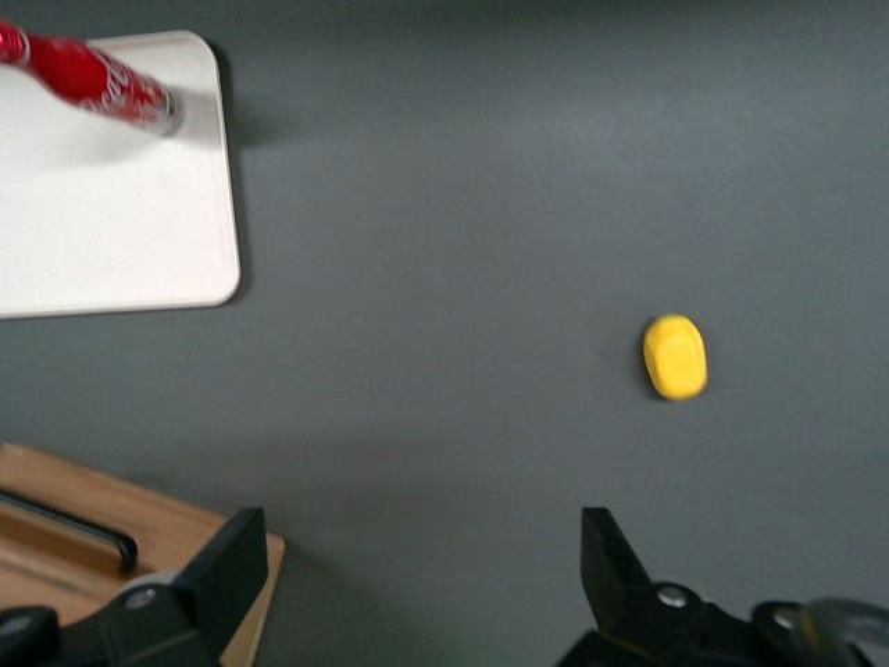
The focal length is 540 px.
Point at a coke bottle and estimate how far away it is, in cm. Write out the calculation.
Location: (97, 78)
Edge pixels: (76, 106), (101, 50)
Apparent span = √((101 - 76)² + (106 - 50)²) = 61 px
Real span ≈ 5.0 cm
Depth = focal length · real span / apparent span = 540 · 5.0 / 61 = 44.3 cm
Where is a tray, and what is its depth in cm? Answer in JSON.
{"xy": [113, 209], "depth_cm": 55.3}
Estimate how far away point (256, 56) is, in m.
0.52
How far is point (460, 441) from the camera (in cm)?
57.2
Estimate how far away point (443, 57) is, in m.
0.51
